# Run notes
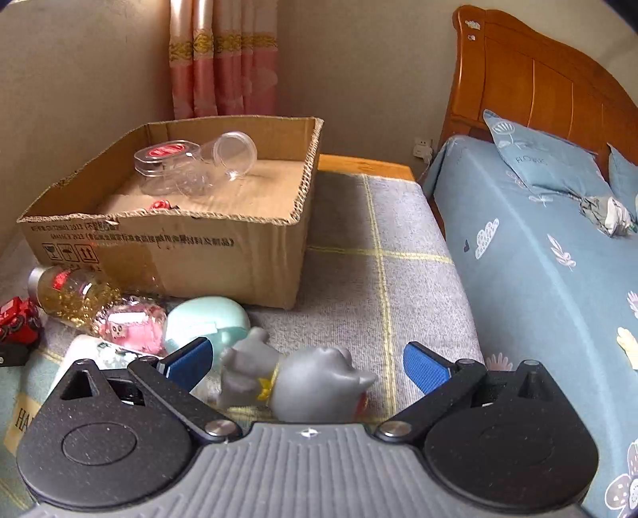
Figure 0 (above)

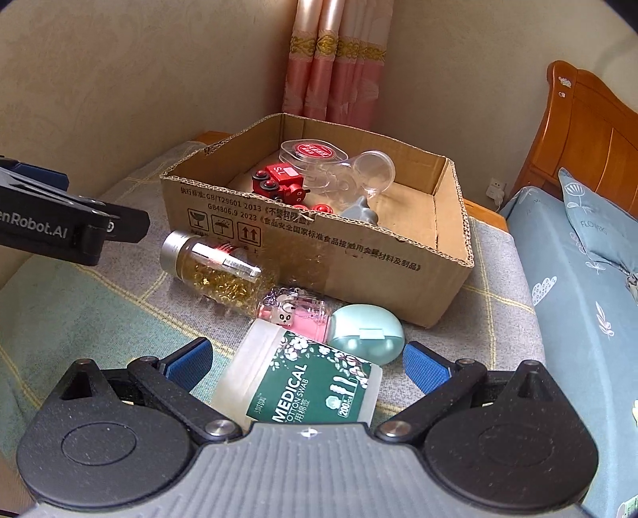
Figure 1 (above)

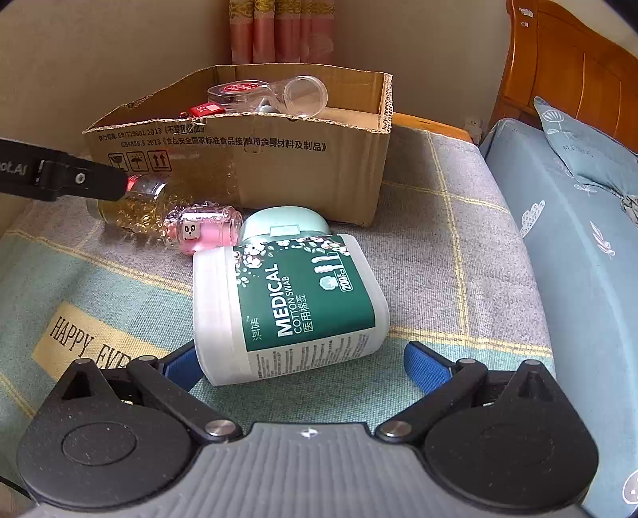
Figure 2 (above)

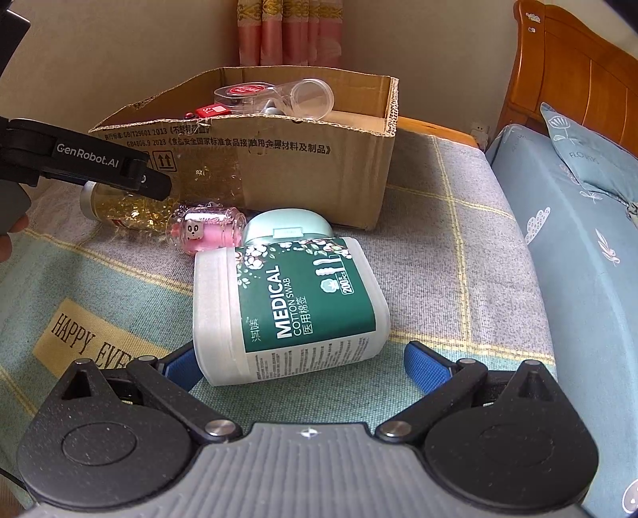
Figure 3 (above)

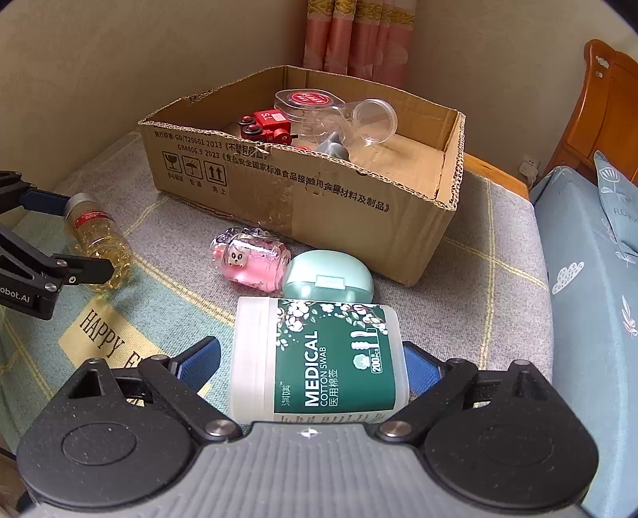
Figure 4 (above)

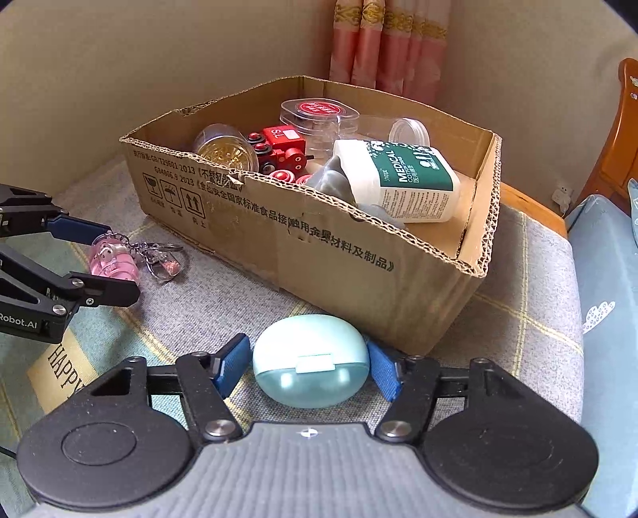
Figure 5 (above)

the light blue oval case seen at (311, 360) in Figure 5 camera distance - 12.2 cm.
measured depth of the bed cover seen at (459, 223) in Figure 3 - 22.9 cm.
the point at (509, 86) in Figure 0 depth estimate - 82.3 cm.
